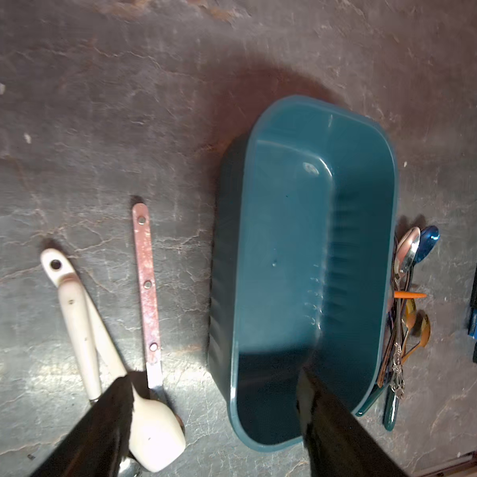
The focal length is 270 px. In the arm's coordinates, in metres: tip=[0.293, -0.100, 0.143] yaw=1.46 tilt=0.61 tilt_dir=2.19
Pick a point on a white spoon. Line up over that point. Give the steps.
White spoon: pixel (157, 430)
Spot straight below the gripper: (143, 297)
Offset right in the picture: about 0.005 m
Offset up in the picture: about -0.092 m
Picture right, in the arm's axes = (cos(yaw), sin(yaw)) = (cos(1.46), sin(1.46)) = (0.111, 0.994)
Picture up, in the arm's axes = (-sin(yaw), cos(yaw)) = (-0.994, 0.111)
Move = offset right * picture right + offset up * picture up = 0.005 * (0.111, 0.994) + (-0.092) * (-0.994, 0.111) = (0.092, -0.005) m
Target = tip + move = (0.293, -0.100) + (0.092, -0.005) = (0.385, -0.105) m
Length of the move = sqrt(0.092^2 + (-0.005)^2) = 0.092 m
Lined up before the move (within 0.02 m)? 0.092 >= 0.02, so no
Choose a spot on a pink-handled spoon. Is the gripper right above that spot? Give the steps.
Pink-handled spoon: pixel (145, 289)
Spot straight below the gripper: (143, 297)
Offset right in the picture: about 0.001 m
Offset up in the picture: about 0.005 m
Picture right, in the arm's axes = (cos(yaw), sin(yaw)) = (cos(1.46), sin(1.46)) = (0.111, 0.994)
Picture up, in the arm's axes = (-sin(yaw), cos(yaw)) = (-0.994, 0.111)
Move = offset right * picture right + offset up * picture up = 0.001 * (0.111, 0.994) + 0.005 * (-0.994, 0.111) = (-0.005, 0.002) m
Target = tip + move = (0.293, -0.100) + (-0.005, 0.002) = (0.288, -0.098) m
Length of the move = sqrt((-0.005)^2 + 0.002^2) = 0.005 m
Lined up (within 0.02 m)? 0.005 < 0.02, so yes
